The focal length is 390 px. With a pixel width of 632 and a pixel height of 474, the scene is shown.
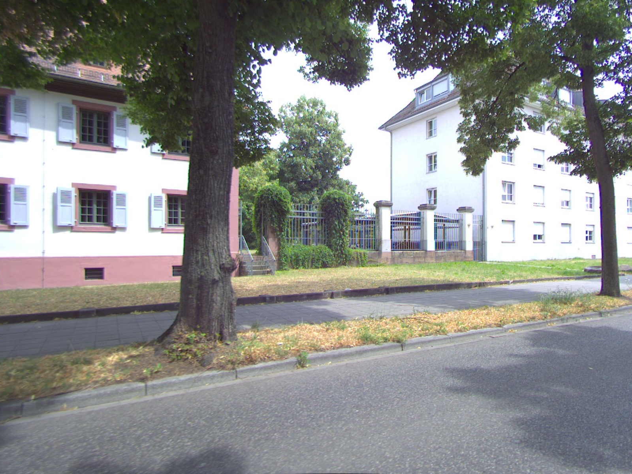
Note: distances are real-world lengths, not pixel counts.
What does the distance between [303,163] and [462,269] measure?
23735mm

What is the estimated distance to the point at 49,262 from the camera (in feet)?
48.5

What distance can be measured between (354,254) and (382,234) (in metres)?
2.26

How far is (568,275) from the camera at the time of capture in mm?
15143

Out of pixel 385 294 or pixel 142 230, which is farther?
pixel 142 230

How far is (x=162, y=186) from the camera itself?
16.6 m

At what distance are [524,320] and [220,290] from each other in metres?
5.55

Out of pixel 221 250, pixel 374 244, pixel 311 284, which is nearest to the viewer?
pixel 221 250

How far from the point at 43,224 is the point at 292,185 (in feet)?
81.7

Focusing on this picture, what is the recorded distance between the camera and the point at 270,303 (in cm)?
816

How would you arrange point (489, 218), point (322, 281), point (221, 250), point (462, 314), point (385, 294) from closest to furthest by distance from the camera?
point (221, 250) < point (462, 314) < point (385, 294) < point (322, 281) < point (489, 218)

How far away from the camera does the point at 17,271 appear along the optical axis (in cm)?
1433

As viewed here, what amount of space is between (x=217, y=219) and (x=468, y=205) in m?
23.3

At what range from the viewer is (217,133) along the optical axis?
496 cm

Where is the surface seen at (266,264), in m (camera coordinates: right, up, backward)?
(-2.24, -1.21, -17.94)

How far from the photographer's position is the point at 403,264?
20205 millimetres

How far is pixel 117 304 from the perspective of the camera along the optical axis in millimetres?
7721

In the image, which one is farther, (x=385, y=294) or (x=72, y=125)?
(x=72, y=125)

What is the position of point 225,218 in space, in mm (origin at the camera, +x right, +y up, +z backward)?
(-1129, 226, -4991)

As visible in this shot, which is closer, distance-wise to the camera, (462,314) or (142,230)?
(462,314)

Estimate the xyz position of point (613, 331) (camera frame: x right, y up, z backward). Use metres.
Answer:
(4.92, -1.49, -6.12)

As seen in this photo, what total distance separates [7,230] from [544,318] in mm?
16767

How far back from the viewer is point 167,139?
1031 centimetres
